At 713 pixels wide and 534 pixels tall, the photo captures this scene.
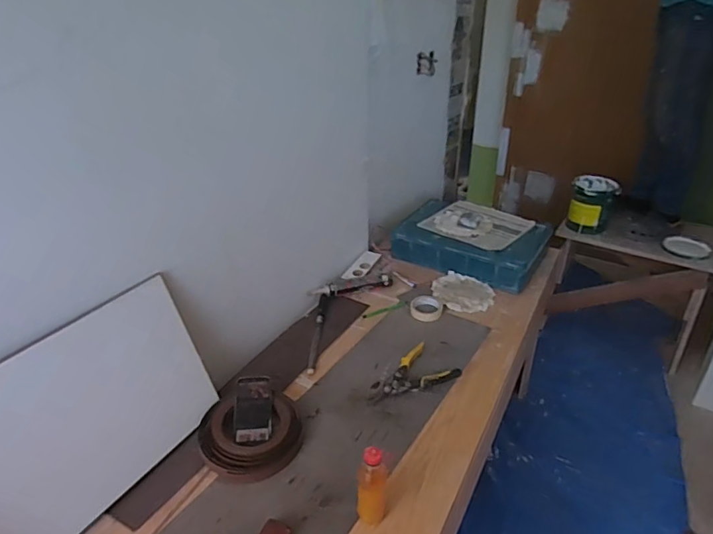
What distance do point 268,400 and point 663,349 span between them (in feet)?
6.122

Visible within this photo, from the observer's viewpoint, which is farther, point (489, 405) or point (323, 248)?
point (323, 248)

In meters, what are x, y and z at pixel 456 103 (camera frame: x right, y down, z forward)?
(0.433, -0.706, 2.134)

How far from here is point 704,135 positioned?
1.949 metres

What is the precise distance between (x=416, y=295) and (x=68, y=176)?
97.4 cm

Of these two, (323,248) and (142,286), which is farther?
(323,248)

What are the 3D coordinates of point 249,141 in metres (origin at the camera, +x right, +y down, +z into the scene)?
(-0.266, -0.312, 1.233)

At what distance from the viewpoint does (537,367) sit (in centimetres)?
217.1

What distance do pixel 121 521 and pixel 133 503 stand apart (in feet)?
0.124

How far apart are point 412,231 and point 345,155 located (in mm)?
373

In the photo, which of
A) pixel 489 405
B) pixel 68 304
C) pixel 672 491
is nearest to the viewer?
pixel 68 304

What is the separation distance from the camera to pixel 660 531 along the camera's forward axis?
1.510 meters

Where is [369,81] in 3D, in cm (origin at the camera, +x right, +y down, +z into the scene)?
(3.8, -55.8, 148.6)

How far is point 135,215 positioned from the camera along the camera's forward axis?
1.075 metres

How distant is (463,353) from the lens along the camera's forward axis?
132.2cm

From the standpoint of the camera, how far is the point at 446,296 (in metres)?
1.522

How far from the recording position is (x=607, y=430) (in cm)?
183.5

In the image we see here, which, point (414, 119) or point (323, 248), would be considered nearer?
point (323, 248)

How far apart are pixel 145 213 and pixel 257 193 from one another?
28.9cm

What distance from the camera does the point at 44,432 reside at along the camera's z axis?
0.910m

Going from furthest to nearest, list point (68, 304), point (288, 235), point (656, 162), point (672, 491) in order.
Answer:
point (656, 162), point (672, 491), point (288, 235), point (68, 304)

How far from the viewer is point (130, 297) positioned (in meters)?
1.012

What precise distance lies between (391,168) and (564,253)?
995mm
